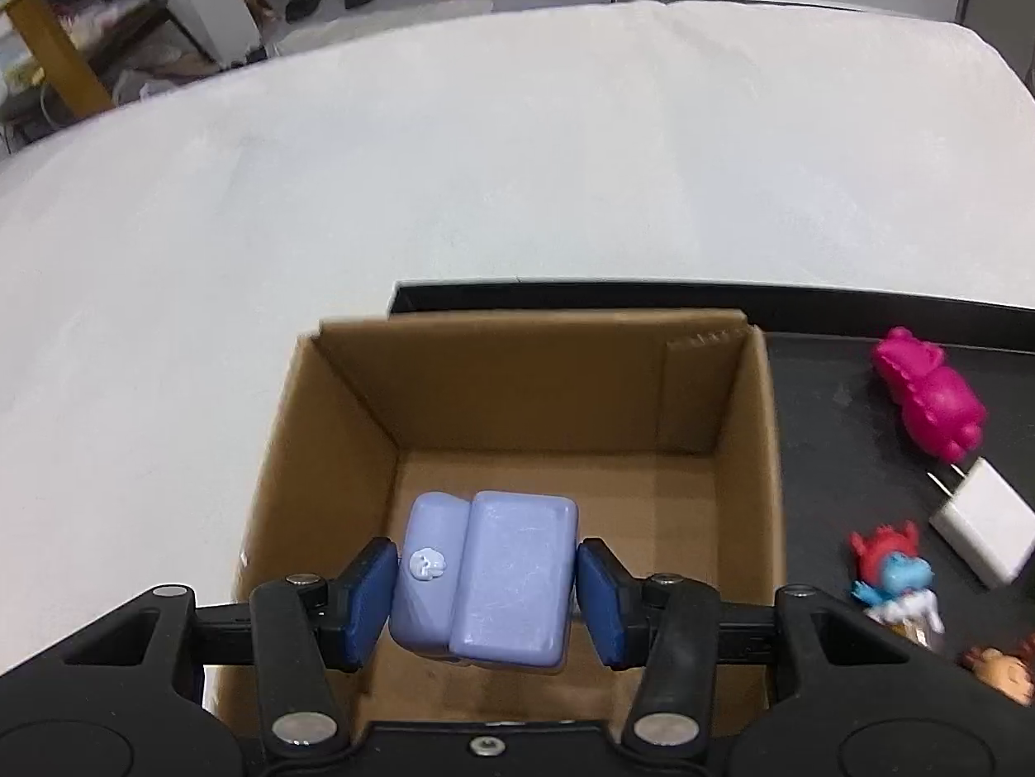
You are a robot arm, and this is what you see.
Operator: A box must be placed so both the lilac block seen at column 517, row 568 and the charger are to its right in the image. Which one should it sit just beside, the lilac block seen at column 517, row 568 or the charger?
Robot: the lilac block
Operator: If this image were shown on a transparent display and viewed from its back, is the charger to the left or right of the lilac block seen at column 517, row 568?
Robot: left
